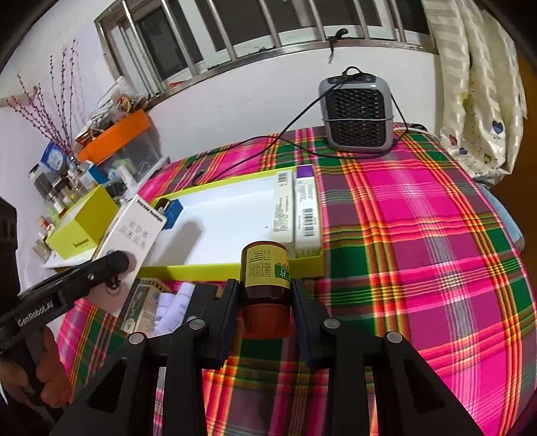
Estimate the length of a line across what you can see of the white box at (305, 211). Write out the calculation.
Actual size ≈ 2.2 cm
Edge pixels: (296, 211), (319, 211)
Size in pixels = 319 - 296 = 23 px
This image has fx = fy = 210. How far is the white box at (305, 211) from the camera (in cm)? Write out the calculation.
Depth = focal length · actual size / size in pixels = 210 · 2.2 / 23 = 20.1 cm
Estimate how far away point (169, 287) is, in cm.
23.3
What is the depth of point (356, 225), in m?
0.216
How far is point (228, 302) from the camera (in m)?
0.094
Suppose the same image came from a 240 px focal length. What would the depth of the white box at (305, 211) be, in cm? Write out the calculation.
Depth = focal length · actual size / size in pixels = 240 · 2.2 / 23 = 23.0 cm
